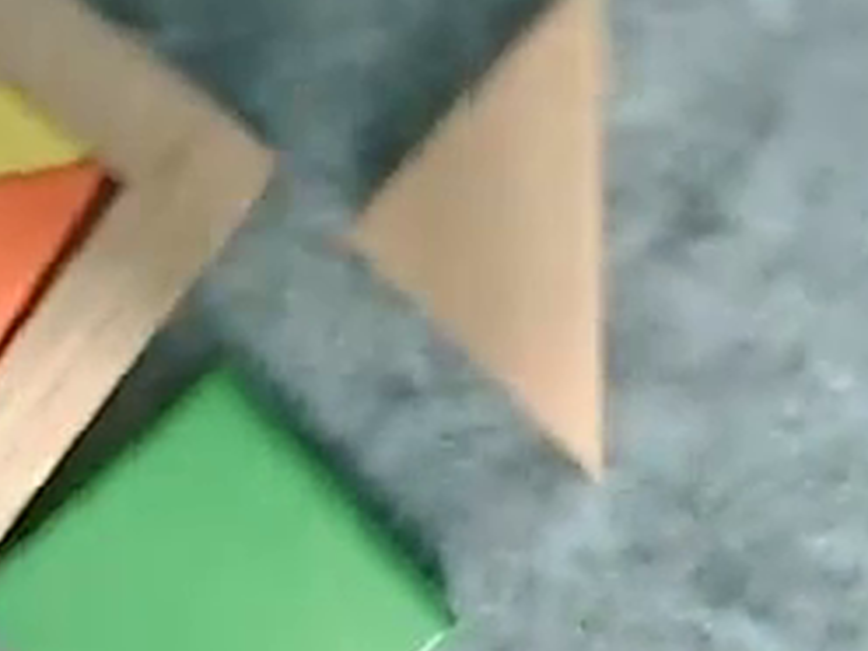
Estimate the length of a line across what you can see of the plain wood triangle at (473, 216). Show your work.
Actual size ≈ 2.3 cm
Endpoints: (358, 216), (603, 218)
Size in pixels = sqrt((603 - 358)^2 + (218 - 216)^2) = 245 px
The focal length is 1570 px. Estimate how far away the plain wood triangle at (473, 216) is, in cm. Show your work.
Distance = focal length * actual size / size in pixels = 1570 * 2.3 / 245 = 14.7 cm
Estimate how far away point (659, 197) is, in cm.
15.6
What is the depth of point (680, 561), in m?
0.166
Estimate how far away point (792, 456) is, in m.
0.163
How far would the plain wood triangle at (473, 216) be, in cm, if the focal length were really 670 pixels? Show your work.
Distance = focal length * actual size / size in pixels = 670 * 2.3 / 245 = 6.3 cm
